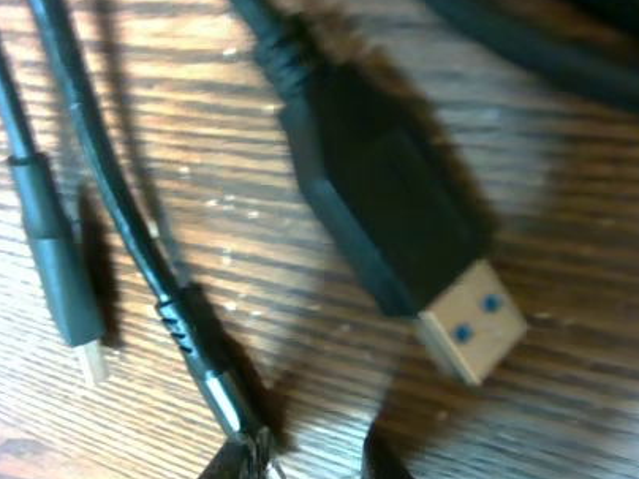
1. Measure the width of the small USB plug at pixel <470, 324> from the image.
1.4 cm
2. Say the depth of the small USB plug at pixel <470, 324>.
7.1 cm
